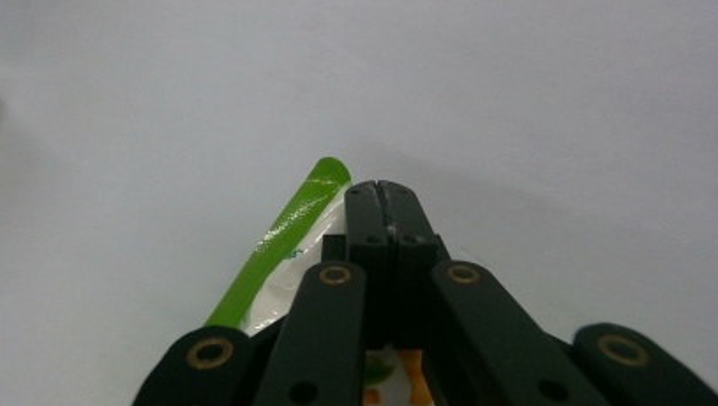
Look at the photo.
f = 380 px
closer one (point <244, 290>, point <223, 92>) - point <244, 290>
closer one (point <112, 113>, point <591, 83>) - point <591, 83>
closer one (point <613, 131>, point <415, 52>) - point <613, 131>
